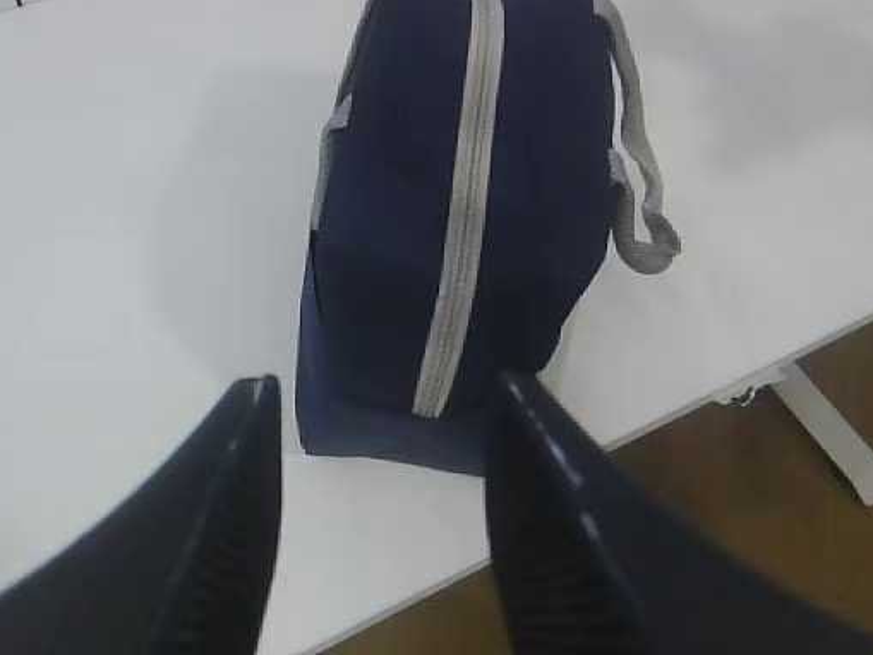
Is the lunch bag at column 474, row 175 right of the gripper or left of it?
right

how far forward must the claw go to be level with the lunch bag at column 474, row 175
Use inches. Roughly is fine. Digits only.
9

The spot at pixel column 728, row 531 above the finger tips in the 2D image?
no

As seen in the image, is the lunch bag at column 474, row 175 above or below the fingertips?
above

